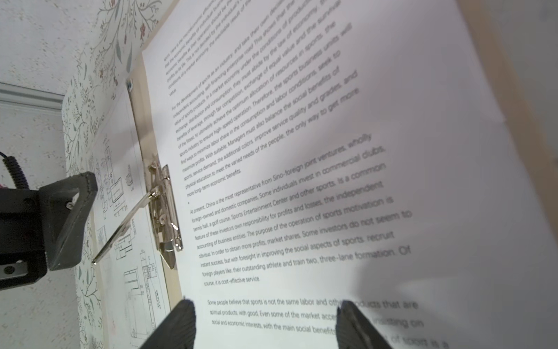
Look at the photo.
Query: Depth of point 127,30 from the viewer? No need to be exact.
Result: 27 cm
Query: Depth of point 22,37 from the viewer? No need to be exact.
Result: 39 cm
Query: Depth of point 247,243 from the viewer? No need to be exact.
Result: 15 cm
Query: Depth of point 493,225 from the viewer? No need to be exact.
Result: 8 cm
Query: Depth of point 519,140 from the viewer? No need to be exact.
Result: 8 cm
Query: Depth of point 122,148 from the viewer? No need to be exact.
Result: 27 cm
